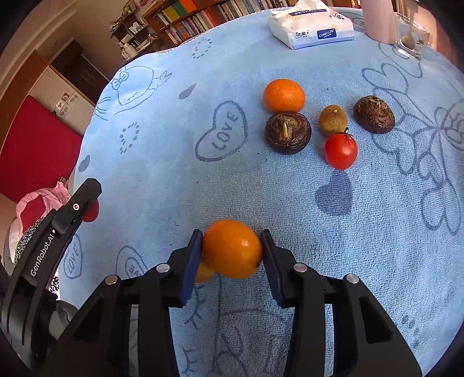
If I nudge the orange at column 232, row 250 closer to the tomato at column 340, row 148, which way does it travel in the photo, left or right?
right

Looking from the camera, where would a wedge on the tomato at column 340, row 148 stop it from drifting sideways into the orange at column 232, row 250, right or left?
left

